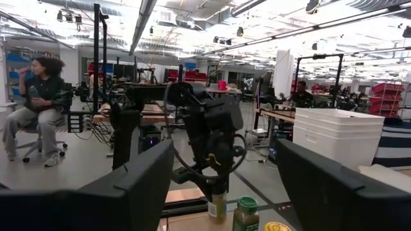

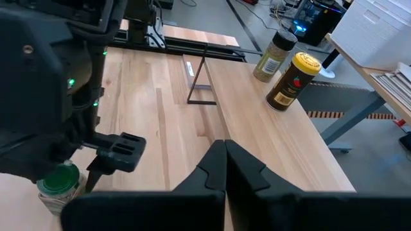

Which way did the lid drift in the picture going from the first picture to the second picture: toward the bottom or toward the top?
toward the top

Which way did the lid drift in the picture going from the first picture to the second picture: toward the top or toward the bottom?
toward the top

